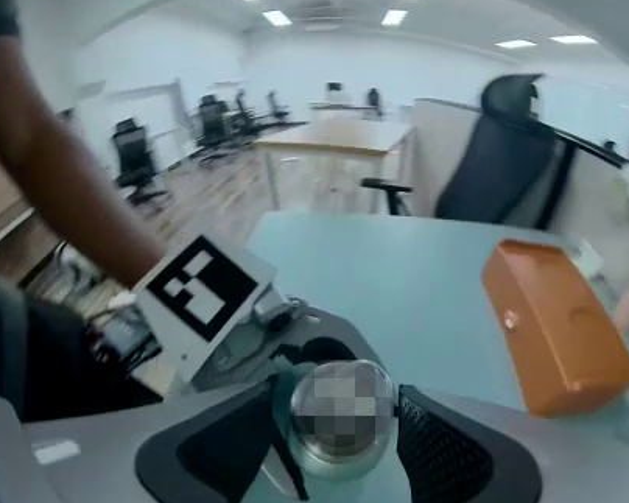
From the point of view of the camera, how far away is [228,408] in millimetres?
62

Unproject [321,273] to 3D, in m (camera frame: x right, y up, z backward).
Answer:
(0.011, -0.036, -0.382)

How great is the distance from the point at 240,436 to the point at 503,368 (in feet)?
1.055

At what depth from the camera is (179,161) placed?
3759 millimetres

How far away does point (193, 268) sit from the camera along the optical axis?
5.45 inches

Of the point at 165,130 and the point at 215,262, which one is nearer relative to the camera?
the point at 215,262

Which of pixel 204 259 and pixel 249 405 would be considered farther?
pixel 204 259

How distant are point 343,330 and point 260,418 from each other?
0.108m

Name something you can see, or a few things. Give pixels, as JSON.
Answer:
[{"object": "orange box", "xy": [558, 327]}]

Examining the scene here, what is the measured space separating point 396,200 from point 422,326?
887 mm

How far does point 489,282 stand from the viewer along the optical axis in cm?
32.4

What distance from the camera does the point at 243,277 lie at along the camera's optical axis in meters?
0.143

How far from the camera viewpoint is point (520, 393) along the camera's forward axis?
191 millimetres

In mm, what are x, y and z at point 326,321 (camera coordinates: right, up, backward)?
(9, -55, -178)

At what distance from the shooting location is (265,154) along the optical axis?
141.0 cm

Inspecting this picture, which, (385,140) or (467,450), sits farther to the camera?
(385,140)

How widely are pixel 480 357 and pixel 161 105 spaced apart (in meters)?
4.638

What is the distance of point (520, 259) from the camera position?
280mm
